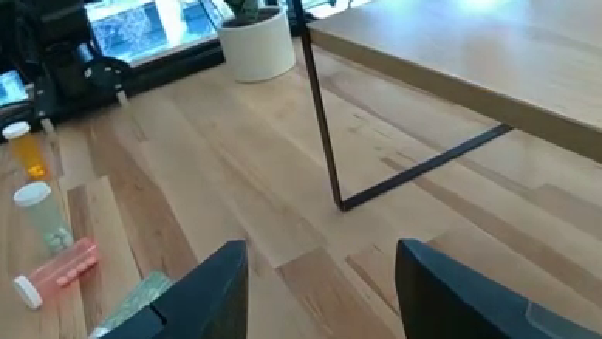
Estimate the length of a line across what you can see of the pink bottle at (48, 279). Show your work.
Actual span ~ 6.3 cm
Edge pixels: (20, 296), (96, 252)
Span in the image = sqrt((96 - 20)**2 + (296 - 252)**2) = 88 px
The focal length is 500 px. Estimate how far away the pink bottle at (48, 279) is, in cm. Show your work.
Distance = focal length * actual span / span in the image = 500 * 6.3 / 88 = 35.8 cm
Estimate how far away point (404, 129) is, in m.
0.48
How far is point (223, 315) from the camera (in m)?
0.08
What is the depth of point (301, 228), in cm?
38.3
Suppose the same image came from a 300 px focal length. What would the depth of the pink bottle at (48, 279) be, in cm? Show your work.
Distance = focal length * actual span / span in the image = 300 * 6.3 / 88 = 21.5 cm
